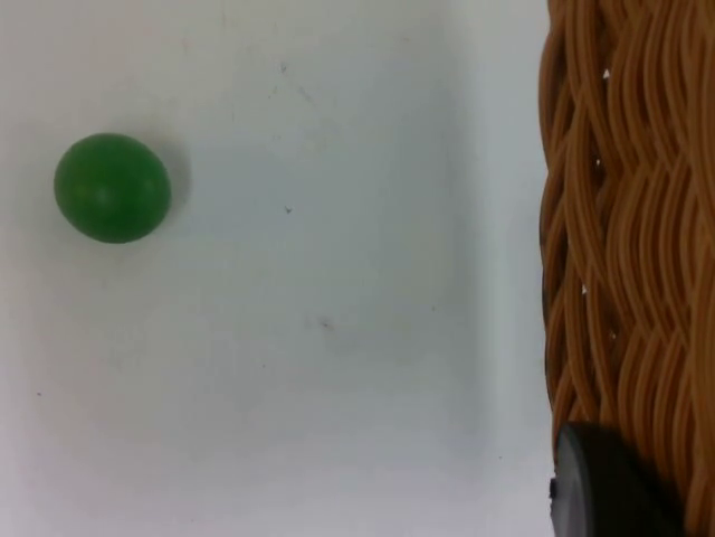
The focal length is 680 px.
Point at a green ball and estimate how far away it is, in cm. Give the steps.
Location: (113, 187)
Edges: (112, 134), (112, 242)
Span in the image = 242 - 134 = 108 px
Actual span: about 4.2 cm
Depth = focal length * actual span / span in the image = 680 * 4.2 / 108 = 26.4 cm
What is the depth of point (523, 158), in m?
0.396
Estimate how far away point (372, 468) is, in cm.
34.0
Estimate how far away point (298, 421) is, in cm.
32.7
